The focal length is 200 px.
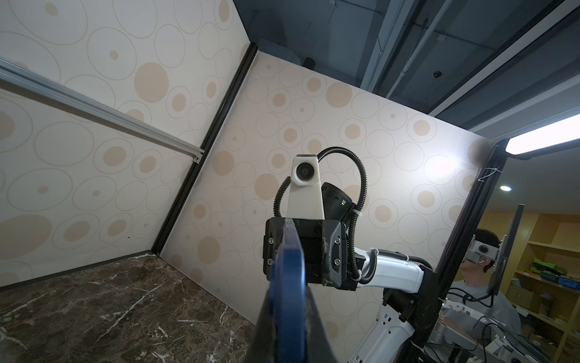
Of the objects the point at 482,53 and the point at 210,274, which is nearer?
the point at 210,274

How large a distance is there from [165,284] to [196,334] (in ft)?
0.690

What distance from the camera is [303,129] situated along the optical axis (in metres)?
0.831

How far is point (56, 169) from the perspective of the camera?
0.473 metres

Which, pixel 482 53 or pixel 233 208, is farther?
pixel 482 53

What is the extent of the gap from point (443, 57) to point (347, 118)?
2508 millimetres

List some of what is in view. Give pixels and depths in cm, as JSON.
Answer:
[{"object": "phone", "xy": [287, 283], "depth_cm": 6.8}]

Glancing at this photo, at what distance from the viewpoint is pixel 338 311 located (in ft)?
2.466

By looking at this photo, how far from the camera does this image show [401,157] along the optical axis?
757 mm

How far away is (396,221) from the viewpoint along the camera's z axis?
0.741 metres

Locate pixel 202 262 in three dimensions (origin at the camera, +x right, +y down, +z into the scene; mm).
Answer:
(-357, 319, 859)

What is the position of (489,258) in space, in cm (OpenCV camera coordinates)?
(62.8, 22.5, 63.1)

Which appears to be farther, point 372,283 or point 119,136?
point 119,136

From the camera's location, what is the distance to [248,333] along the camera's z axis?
2.194 feet

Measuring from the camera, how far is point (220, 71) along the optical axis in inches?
31.54

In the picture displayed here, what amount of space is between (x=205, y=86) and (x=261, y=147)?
29.6cm

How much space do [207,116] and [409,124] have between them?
79.5 cm

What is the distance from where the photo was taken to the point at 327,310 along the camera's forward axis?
758 millimetres
